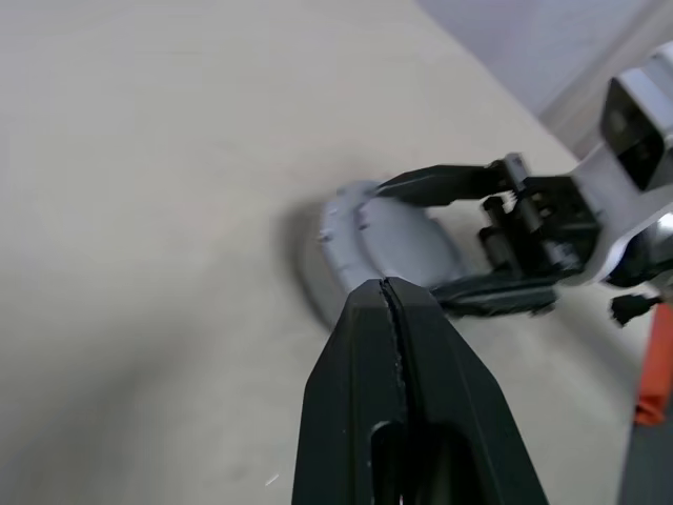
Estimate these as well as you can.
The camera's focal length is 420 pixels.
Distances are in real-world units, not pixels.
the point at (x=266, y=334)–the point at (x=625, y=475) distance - 23.0 cm.
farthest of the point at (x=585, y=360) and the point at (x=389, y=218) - The point at (x=585, y=360).
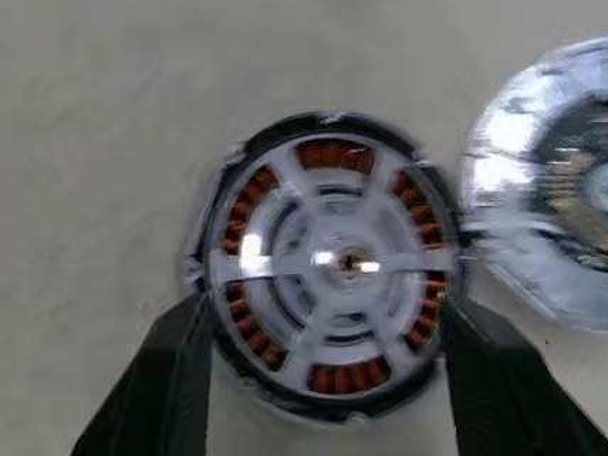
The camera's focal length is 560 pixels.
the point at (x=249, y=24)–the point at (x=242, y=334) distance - 9.1 cm.
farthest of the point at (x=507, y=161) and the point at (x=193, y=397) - The point at (x=507, y=161).
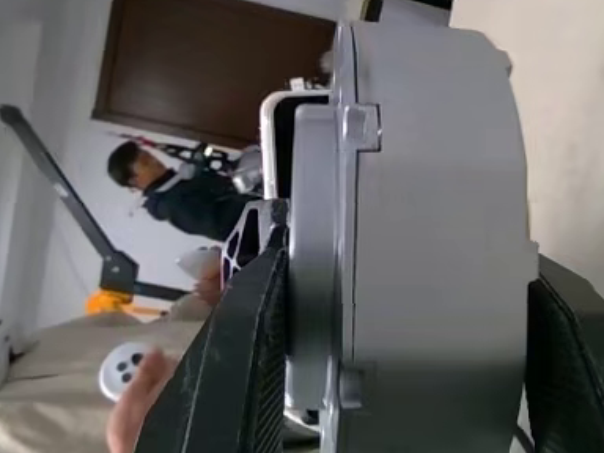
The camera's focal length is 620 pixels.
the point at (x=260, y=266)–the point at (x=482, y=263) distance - 3.1 cm.
